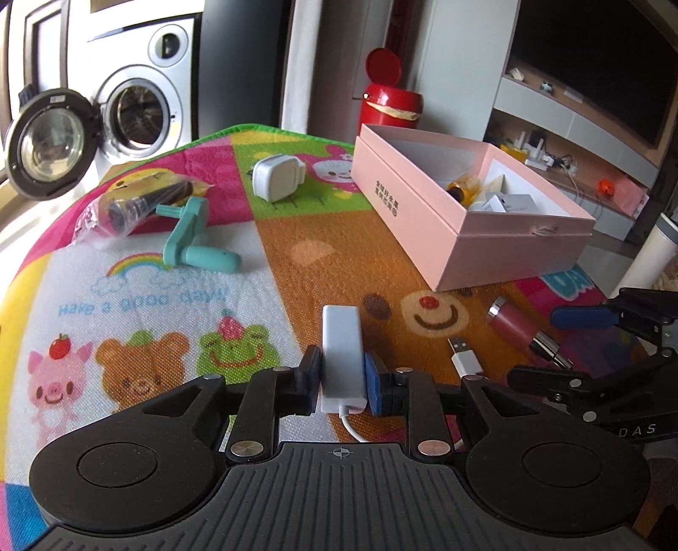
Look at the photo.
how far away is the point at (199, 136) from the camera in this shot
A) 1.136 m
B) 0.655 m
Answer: A
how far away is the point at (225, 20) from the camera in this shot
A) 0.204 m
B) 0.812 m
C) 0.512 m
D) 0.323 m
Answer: B
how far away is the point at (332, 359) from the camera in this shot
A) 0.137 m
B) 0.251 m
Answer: A
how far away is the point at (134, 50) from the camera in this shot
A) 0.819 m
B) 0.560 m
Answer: A
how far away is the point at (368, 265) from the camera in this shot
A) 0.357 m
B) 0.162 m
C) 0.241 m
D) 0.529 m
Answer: C
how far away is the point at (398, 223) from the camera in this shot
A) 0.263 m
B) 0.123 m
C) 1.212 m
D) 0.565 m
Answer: A
